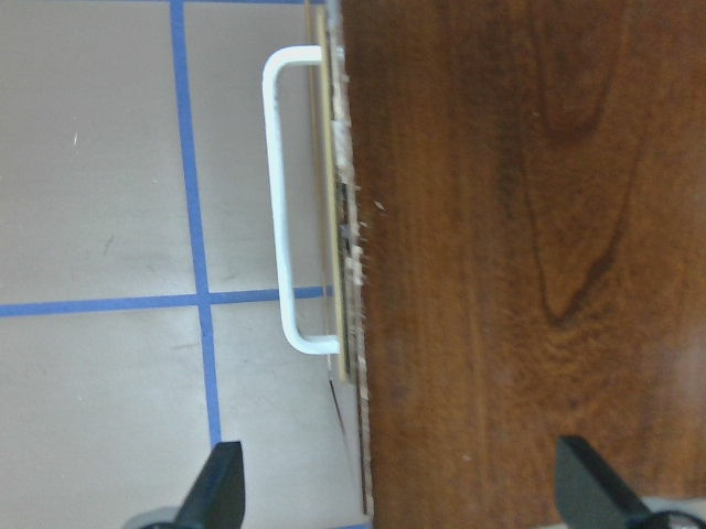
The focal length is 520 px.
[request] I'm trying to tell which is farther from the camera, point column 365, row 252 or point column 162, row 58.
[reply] Point column 162, row 58
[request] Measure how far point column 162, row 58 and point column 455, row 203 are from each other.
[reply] 282mm
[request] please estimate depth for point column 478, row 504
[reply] 271mm
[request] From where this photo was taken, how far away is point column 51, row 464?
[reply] 452mm
